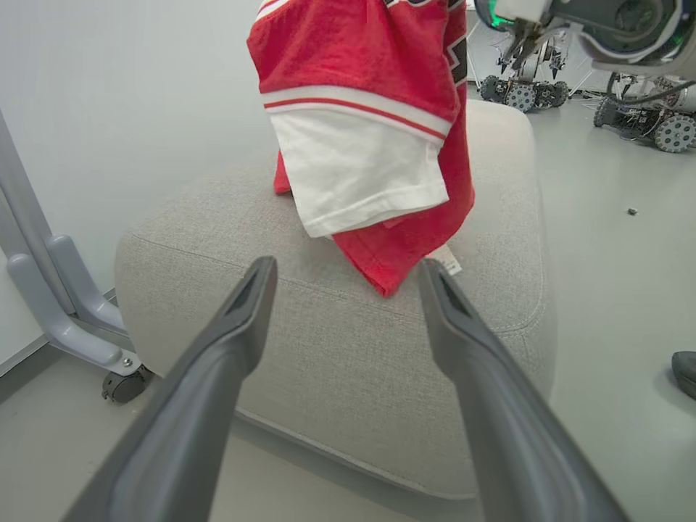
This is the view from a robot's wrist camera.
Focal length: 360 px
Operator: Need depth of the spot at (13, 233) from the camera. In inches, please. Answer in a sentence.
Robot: That's 21.1 in.
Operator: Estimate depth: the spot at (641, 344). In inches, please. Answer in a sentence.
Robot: The depth is 29.3 in.
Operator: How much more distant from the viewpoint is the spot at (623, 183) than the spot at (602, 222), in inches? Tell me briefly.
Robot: Estimated 10.8 in.
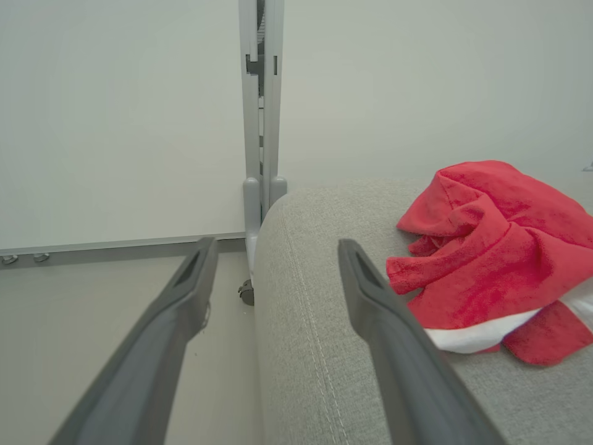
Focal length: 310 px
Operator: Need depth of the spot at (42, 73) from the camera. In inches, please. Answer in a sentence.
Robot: That's 20.5 in.
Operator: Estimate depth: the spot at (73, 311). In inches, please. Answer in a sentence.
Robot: The depth is 25.5 in.
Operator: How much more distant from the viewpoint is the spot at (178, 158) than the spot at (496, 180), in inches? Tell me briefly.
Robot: Estimated 16.0 in.
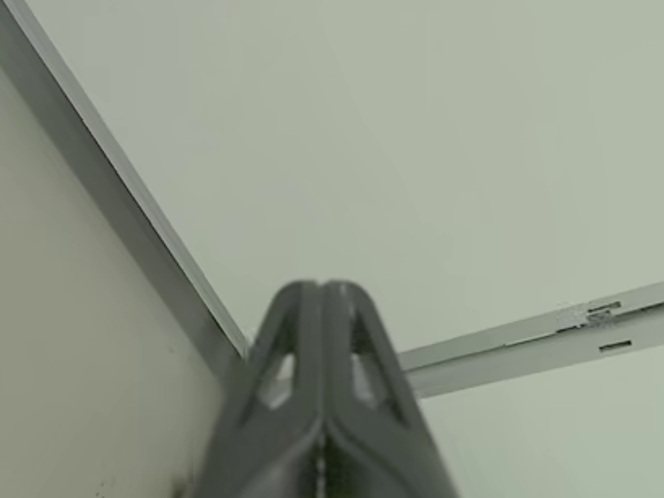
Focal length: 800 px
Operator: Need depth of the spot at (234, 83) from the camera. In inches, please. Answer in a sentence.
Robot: That's 30.4 in.
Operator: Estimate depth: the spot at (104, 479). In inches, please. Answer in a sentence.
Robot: The depth is 30.5 in.
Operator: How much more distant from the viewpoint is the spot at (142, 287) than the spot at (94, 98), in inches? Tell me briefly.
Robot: Estimated 5.2 in.
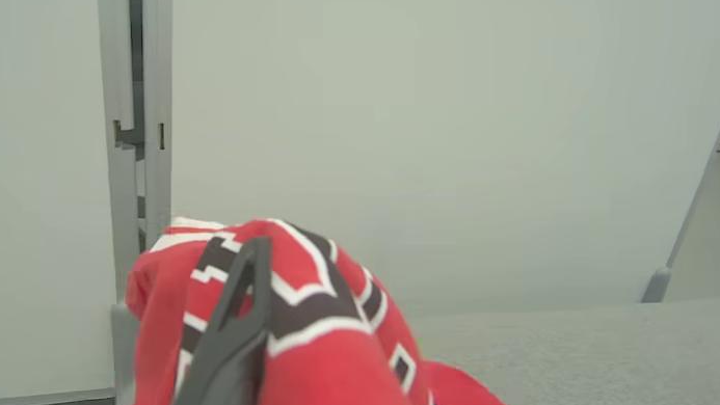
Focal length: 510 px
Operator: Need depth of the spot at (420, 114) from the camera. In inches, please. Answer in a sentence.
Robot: That's 30.5 in.
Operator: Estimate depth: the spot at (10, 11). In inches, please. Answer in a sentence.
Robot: The depth is 20.4 in.
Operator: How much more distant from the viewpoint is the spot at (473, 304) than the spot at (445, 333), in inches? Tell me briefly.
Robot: Estimated 17.6 in.
